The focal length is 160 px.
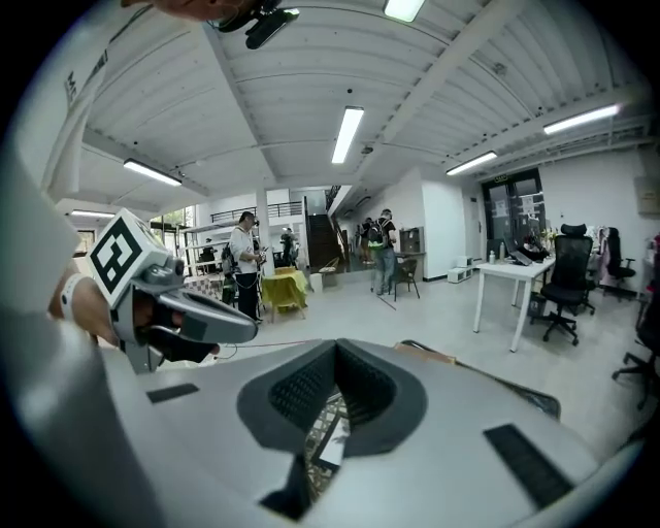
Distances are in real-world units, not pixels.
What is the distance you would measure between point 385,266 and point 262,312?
96.92 inches

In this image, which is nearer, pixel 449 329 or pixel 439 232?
pixel 449 329

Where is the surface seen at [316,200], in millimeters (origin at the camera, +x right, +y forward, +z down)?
(-649, 5412, -2252)

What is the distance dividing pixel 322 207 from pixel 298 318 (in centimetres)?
421.2

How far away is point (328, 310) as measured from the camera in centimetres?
257.3

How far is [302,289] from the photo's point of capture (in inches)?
88.98

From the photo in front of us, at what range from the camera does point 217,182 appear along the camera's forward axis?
2997mm

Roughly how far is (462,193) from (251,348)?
572.8 centimetres

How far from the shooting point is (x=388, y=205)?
4658 millimetres

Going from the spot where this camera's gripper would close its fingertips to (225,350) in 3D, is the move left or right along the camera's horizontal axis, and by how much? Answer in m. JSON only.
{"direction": "left", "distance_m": 1.329}

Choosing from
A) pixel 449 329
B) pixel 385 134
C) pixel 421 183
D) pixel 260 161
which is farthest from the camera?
pixel 421 183

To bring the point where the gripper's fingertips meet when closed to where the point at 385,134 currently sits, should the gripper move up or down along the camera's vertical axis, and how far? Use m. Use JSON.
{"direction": "up", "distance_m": 2.170}

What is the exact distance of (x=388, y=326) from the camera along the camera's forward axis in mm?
1877

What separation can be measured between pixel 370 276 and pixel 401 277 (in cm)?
150.3

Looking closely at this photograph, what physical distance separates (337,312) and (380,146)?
2.974 meters

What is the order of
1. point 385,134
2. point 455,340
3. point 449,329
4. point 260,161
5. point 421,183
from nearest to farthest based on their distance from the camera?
point 455,340 → point 449,329 → point 385,134 → point 260,161 → point 421,183

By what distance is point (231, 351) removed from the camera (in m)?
1.532

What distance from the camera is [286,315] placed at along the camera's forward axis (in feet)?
8.218

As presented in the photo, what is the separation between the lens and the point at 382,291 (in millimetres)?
3020

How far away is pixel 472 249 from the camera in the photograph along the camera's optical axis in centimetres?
356.5

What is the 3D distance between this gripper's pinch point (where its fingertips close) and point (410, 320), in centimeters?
222.5

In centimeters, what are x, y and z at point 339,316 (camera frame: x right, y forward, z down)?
(8.9, 233.5, 82.5)

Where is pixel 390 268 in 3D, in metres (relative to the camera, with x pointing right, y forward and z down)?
(1.079, 2.892, 0.115)

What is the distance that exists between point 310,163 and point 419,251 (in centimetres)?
322.2

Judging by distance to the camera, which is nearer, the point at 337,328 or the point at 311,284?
the point at 337,328

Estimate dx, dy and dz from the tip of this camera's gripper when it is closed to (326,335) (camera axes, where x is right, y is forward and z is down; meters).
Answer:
(-0.088, 1.735, 0.859)

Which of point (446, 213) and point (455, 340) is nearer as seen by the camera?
point (455, 340)
